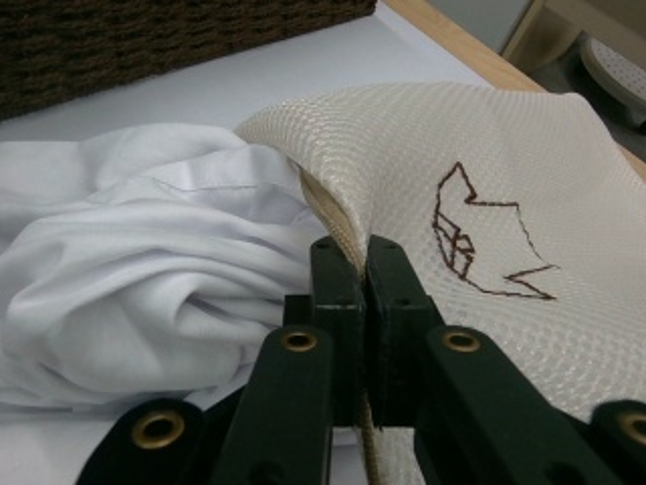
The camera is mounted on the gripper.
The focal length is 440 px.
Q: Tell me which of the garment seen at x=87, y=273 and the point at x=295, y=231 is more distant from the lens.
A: the point at x=295, y=231
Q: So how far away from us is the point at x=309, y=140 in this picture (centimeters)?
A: 14.5 cm
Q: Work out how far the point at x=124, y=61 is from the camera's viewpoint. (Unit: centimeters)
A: 26.3 cm
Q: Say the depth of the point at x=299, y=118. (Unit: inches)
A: 6.3 in
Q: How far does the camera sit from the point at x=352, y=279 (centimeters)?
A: 9.0 cm
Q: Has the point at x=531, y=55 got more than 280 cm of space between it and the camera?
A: nope
